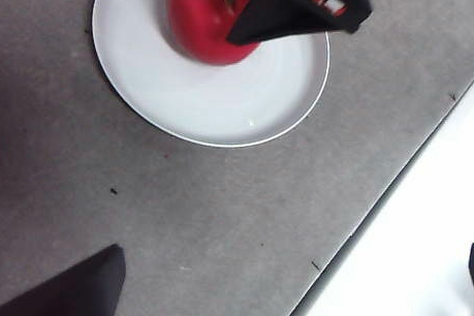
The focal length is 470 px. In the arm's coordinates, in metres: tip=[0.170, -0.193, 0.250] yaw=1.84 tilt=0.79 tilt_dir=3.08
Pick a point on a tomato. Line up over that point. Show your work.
Tomato: at (199, 9)
Spot straight below the gripper: (199, 302)
Error right in the image ≈ -0.021 m
Error up in the image ≈ 0.185 m
Image right, in the arm's axes = (cos(yaw), sin(yaw)) = (cos(1.84), sin(1.84)) = (-0.266, 0.964)
Image up, in the arm's axes = (-sin(yaw), cos(yaw)) = (-0.964, -0.266)
Move = error right × image right + error up × image up = -0.021 × (-0.266, 0.964) + 0.185 × (-0.964, -0.266) = (-0.173, -0.069) m
New position = tip + move = (0.170, -0.193) + (-0.173, -0.069) = (-0.003, -0.262) m
Length of the move = √((-0.173)² + (-0.069)²) = 0.186 m
Lined up before the move (within 0.02 m)? 0.186 ≥ 0.02, so no
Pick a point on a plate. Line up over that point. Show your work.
Plate: at (199, 99)
Spot straight below the gripper: (199, 302)
Error right in the image ≈ -0.012 m
Error up in the image ≈ 0.149 m
Image right, in the arm's axes = (cos(yaw), sin(yaw)) = (cos(1.84), sin(1.84)) = (-0.266, 0.964)
Image up, in the arm's axes = (-sin(yaw), cos(yaw)) = (-0.964, -0.266)
Move = error right × image right + error up × image up = -0.012 × (-0.266, 0.964) + 0.149 × (-0.964, -0.266) = (-0.140, -0.051) m
New position = tip + move = (0.170, -0.193) + (-0.140, -0.051) = (0.030, -0.244) m
Length of the move = √((-0.140)² + (-0.051)²) = 0.149 m
Lined up before the move (within 0.02 m)? 0.149 ≥ 0.02, so no
